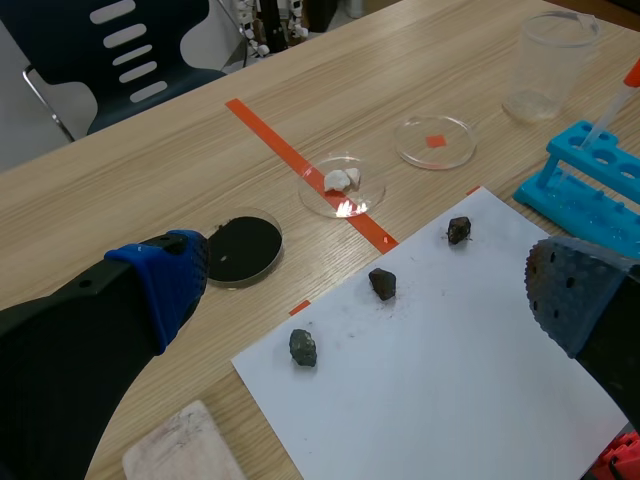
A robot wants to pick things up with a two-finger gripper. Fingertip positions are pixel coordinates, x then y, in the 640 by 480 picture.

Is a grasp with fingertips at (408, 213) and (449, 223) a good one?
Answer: No

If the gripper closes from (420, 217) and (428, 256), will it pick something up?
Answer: No

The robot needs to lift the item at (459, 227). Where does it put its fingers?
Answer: [[435, 227], [478, 240]]

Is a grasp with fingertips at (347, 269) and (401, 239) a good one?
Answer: No

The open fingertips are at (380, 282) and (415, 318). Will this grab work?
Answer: No

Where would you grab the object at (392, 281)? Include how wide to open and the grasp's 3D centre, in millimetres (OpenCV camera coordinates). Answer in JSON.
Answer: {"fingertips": [[366, 300], [396, 272]], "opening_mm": 39, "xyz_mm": [50, 33, 339]}

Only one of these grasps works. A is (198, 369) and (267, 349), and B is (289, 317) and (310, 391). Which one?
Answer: B

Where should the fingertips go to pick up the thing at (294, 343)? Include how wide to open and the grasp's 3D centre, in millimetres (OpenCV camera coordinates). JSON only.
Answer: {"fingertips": [[278, 357], [328, 344]], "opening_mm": 40, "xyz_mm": [-16, 81, 308]}

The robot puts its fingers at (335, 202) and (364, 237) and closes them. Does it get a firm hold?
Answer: No

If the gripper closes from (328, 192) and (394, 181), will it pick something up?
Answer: No

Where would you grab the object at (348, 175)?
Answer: [[309, 189], [373, 175]]

